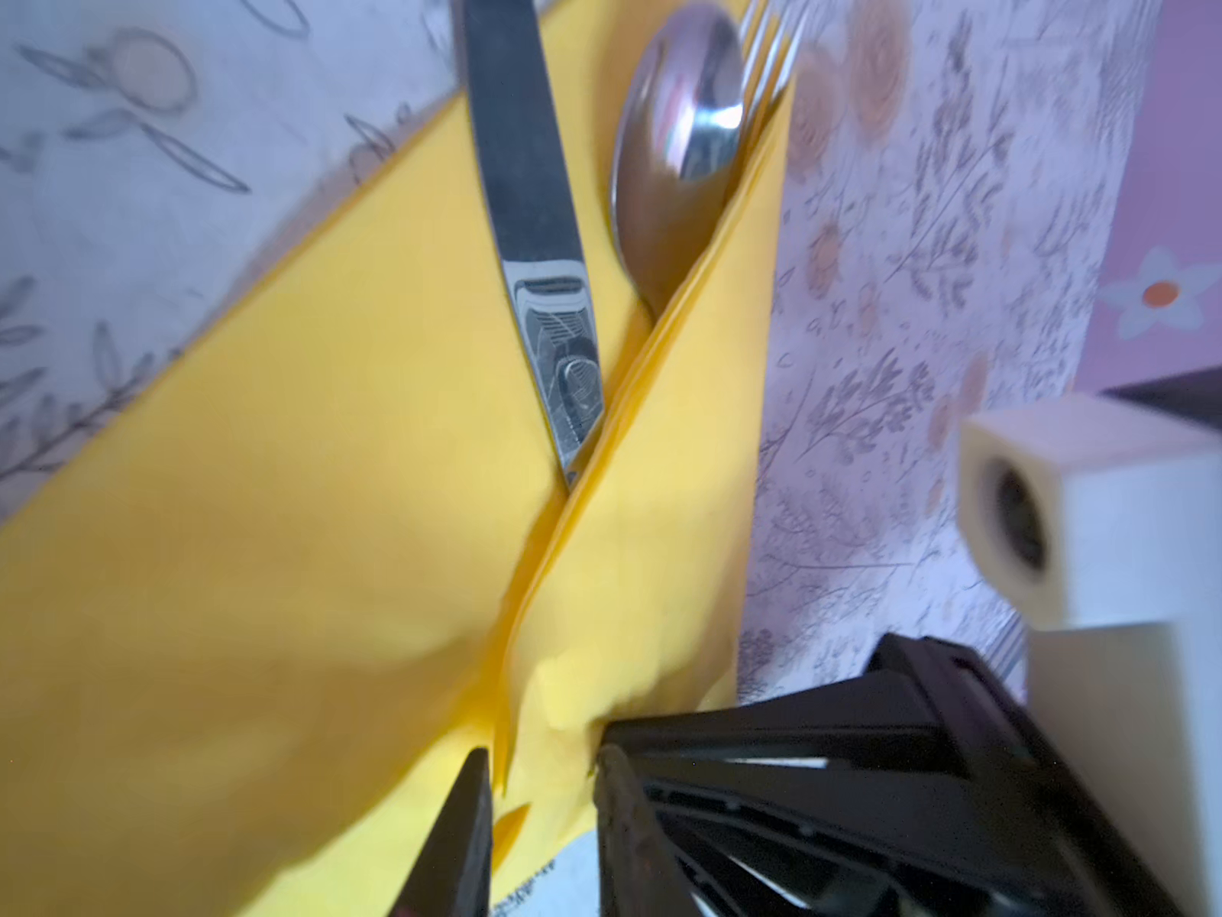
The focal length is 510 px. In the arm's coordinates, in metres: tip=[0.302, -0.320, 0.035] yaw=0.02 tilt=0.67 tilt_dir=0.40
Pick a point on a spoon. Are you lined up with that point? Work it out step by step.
Spoon: at (679, 135)
Where the gripper would land, going straight down: (488, 717)
Gap right in the image ≈ 0.035 m
Gap up in the image ≈ 0.107 m
Image right, in the arm's axes = (cos(yaw), sin(yaw)) = (cos(0.02), sin(0.02)) = (1.000, 0.020)
Image up, in the arm's axes = (-sin(yaw), cos(yaw)) = (-0.020, 1.000)
Move = gap right × image right + gap up × image up = 0.035 × (1.000, 0.020) + 0.107 × (-0.020, 1.000) = (0.033, 0.108) m
New position = tip + move = (0.302, -0.320) + (0.033, 0.108) = (0.335, -0.212) m
Distance to move = √(0.033² + 0.108²) = 0.113 m
Lined up (within 0.02 m)? 0.113 ≥ 0.02, so no
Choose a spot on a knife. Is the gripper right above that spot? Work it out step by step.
Knife: at (511, 103)
Where the gripper would land, going straight down: (488, 717)
Gap right in the image ≈ 0.006 m
Gap up in the image ≈ 0.109 m
Image right, in the arm's axes = (cos(yaw), sin(yaw)) = (cos(0.02), sin(0.02)) = (1.000, 0.020)
Image up, in the arm's axes = (-sin(yaw), cos(yaw)) = (-0.020, 1.000)
Move = gap right × image right + gap up × image up = 0.006 × (1.000, 0.020) + 0.109 × (-0.020, 1.000) = (0.004, 0.109) m
New position = tip + move = (0.302, -0.320) + (0.004, 0.109) = (0.306, -0.211) m
Distance to move = √(0.004² + 0.109²) = 0.109 m
Lined up (within 0.02 m)? 0.109 ≥ 0.02, so no
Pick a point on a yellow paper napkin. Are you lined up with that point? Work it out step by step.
Yellow paper napkin: at (307, 590)
Where the gripper would land, going straight down: (488, 717)
Gap right in the image ≈ -0.032 m
Gap up in the image ≈ 0.037 m
Image right, in the arm's axes = (cos(yaw), sin(yaw)) = (cos(0.02), sin(0.02)) = (1.000, 0.020)
Image up, in the arm's axes = (-sin(yaw), cos(yaw)) = (-0.020, 1.000)
Move = gap right × image right + gap up × image up = -0.032 × (1.000, 0.020) + 0.037 × (-0.020, 1.000) = (-0.033, 0.036) m
New position = tip + move = (0.302, -0.320) + (-0.033, 0.036) = (0.269, -0.284) m
Distance to move = √((-0.033)² + 0.036²) = 0.049 m
Lined up (within 0.02 m)? 0.049 ≥ 0.02, so no
